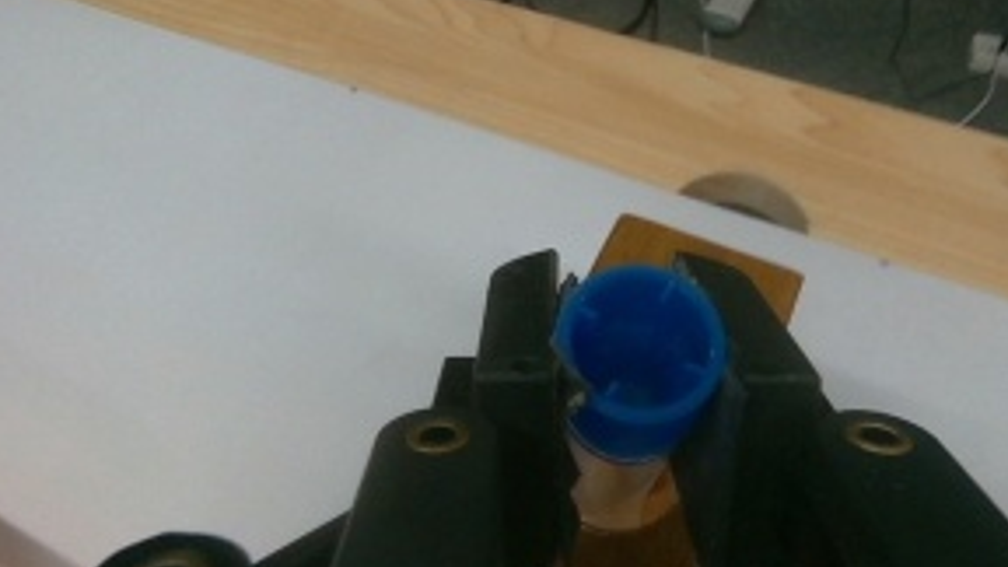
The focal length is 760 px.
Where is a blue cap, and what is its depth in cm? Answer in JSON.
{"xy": [638, 327], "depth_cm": 9.0}
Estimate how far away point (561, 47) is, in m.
0.337
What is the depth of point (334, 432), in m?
0.210
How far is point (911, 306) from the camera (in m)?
0.230
